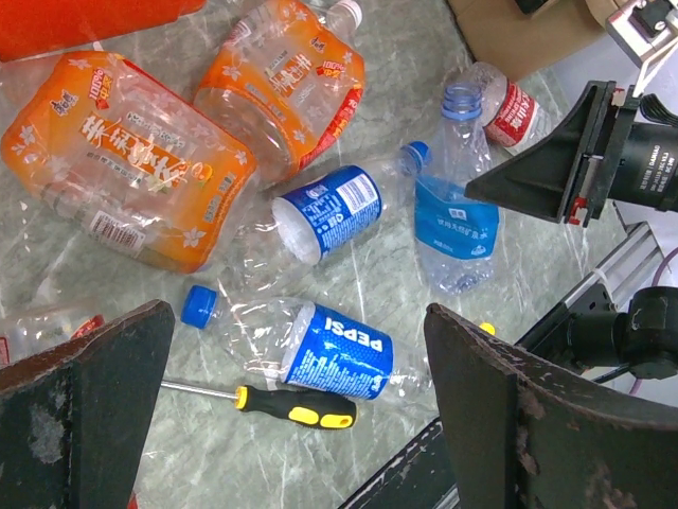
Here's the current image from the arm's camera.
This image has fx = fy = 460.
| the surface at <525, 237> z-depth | 58.1 cm. |
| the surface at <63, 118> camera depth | 26.5 cm. |
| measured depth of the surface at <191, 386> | 33.6 cm. |
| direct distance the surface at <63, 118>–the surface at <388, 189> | 28.5 cm. |
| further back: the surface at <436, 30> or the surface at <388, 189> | The surface at <436, 30>. |
